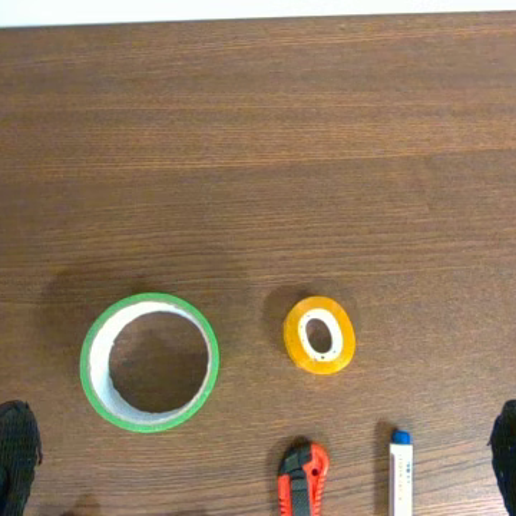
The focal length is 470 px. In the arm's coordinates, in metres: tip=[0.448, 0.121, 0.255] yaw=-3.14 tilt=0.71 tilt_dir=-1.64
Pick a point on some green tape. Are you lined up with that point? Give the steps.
Green tape: at (141, 306)
Going straight down, the gripper lands at: (245, 390)
Error right in the picture ≈ -0.074 m
Error up in the picture ≈ 0.056 m
Picture right, in the arm's axes = (cos(yaw), sin(yaw)) = (cos(-3.14), sin(-3.14)) = (-1.000, -0.002)
Picture up, in the arm's axes = (-sin(yaw), cos(yaw)) = (0.002, -1.000)
Move = error right · picture right + error up · picture up = -0.074 · (-1.000, -0.002) + 0.056 · (0.002, -1.000) = (0.074, -0.056) m
Target = tip + move = (0.448, 0.121) + (0.074, -0.056) = (0.522, 0.065) m
Length of the move = √(0.074² + (-0.056)²) = 0.093 m
Lined up (within 0.02 m)? 0.093 ≥ 0.02, so no
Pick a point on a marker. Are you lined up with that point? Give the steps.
Marker: at (402, 442)
Going straight down, the gripper lands at: (245, 390)
Error right in the picture ≈ 0.115 m
Error up in the picture ≈ -0.035 m
Picture right, in the arm's axes = (cos(yaw), sin(yaw)) = (cos(-3.14), sin(-3.14)) = (-1.000, -0.002)
Picture up, in the arm's axes = (-sin(yaw), cos(yaw)) = (0.002, -1.000)
Move = error right · picture right + error up · picture up = 0.115 · (-1.000, -0.002) + (-0.035) · (0.002, -1.000) = (-0.115, 0.035) m
Target = tip + move = (0.448, 0.121) + (-0.115, 0.035) = (0.333, 0.156) m
Length of the move = √((-0.115)² + 0.035²) = 0.120 m
Lined up (within 0.02 m)? 0.120 ≥ 0.02, so no
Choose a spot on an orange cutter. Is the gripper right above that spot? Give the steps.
Orange cutter: at (306, 463)
Going straight down, the gripper lands at: (245, 390)
Error right in the picture ≈ 0.045 m
Error up in the picture ≈ -0.050 m
Picture right, in the arm's axes = (cos(yaw), sin(yaw)) = (cos(-3.14), sin(-3.14)) = (-1.000, -0.002)
Picture up, in the arm's axes = (-sin(yaw), cos(yaw)) = (0.002, -1.000)
Move = error right · picture right + error up · picture up = 0.045 · (-1.000, -0.002) + (-0.050) · (0.002, -1.000) = (-0.045, 0.050) m
Target = tip + move = (0.448, 0.121) + (-0.045, 0.050) = (0.403, 0.171) m
Length of the move = √((-0.045)² + 0.050²) = 0.067 m
Lined up (within 0.02 m)? 0.067 ≥ 0.02, so no
